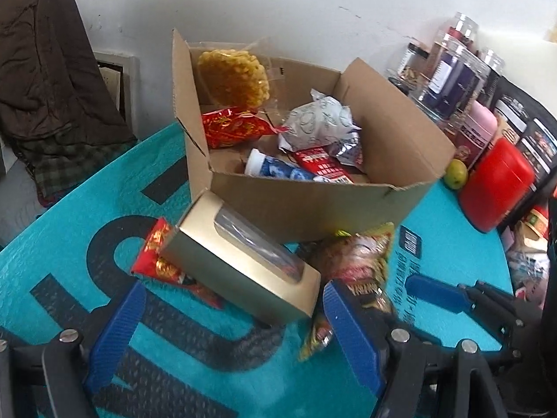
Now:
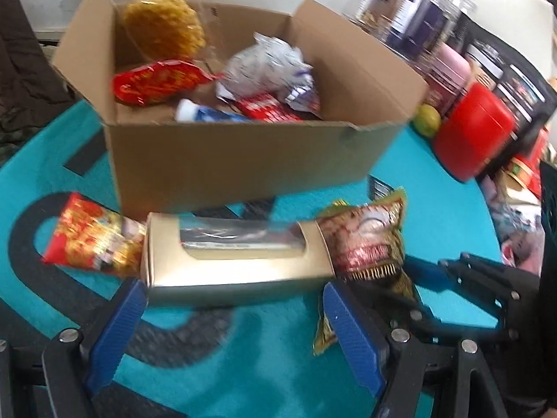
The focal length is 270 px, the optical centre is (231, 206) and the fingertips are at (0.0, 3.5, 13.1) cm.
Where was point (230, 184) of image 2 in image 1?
[290, 228]
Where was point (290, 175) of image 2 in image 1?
[337, 223]
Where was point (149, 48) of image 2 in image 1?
[220, 95]
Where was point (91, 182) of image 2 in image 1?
[168, 211]
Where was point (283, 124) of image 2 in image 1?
[336, 182]
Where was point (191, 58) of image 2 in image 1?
[257, 108]
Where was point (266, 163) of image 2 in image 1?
[322, 214]
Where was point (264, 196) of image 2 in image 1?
[314, 239]
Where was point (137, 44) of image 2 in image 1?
[208, 88]
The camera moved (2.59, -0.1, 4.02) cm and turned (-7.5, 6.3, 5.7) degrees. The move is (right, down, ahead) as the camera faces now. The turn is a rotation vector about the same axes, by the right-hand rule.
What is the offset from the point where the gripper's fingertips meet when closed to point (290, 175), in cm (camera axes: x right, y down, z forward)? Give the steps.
Match in image 1: (337, 223)
Lens distortion: too large to triangulate
Depth ≈ 19.1 cm
Right of the camera = (x − centre x) × depth / focal length = (290 − 231) × 19.1 / 270 = 4.2 cm
Down from the camera = (y − centre y) × depth / focal length = (175 − 206) × 19.1 / 270 = -2.2 cm
From the fingertips = (right, down, depth) − fingertips = (4.2, -2.2, 19.1) − (0.0, 3.5, 13.1) = (4.2, -5.7, 6.0) cm
If I closed now, would that point be between the fingertips? no
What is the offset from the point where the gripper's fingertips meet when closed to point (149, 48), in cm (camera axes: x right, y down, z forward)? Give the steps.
Match in image 1: (220, 95)
Lens distortion: too large to triangulate
Depth ≈ 24.3 cm
Right of the camera ≈ -8.8 cm
Down from the camera ≈ -16.9 cm
From the fingertips = (right, down, depth) − fingertips = (-8.8, -16.9, 24.3) − (0.0, 3.5, 13.1) = (-8.8, -20.4, 11.2) cm
If I closed now, would that point be between the fingertips? no
